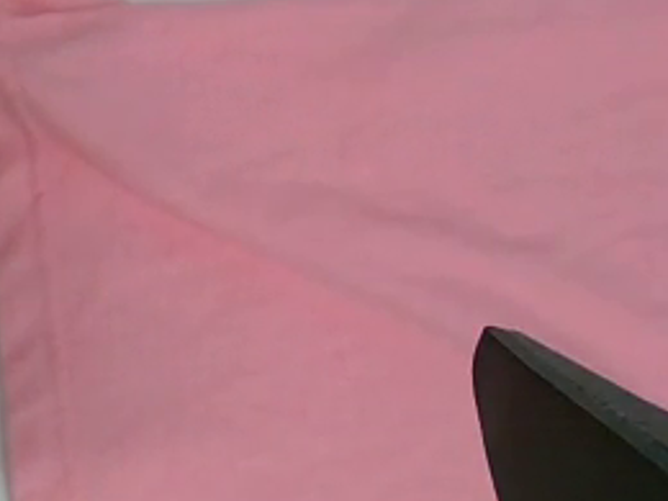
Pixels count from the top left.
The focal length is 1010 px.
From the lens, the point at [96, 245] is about 33 cm away.
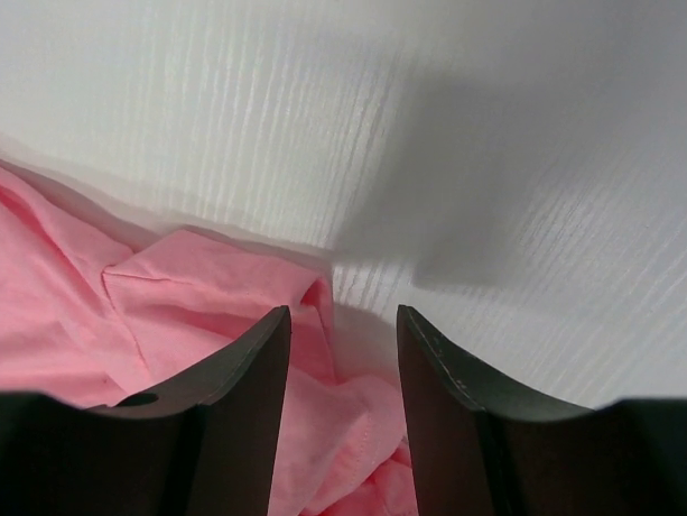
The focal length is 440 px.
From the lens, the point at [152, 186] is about 18 cm away.
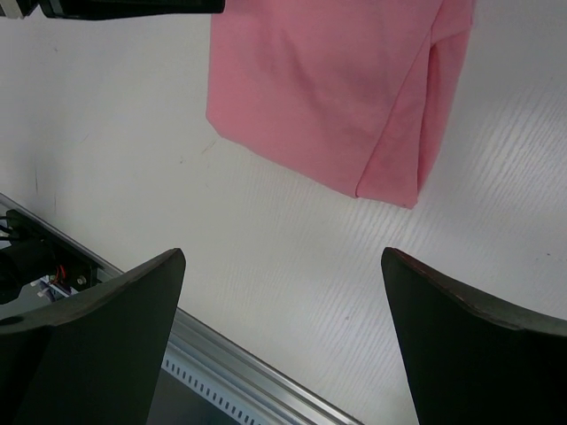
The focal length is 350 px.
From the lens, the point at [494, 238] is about 27 cm away.
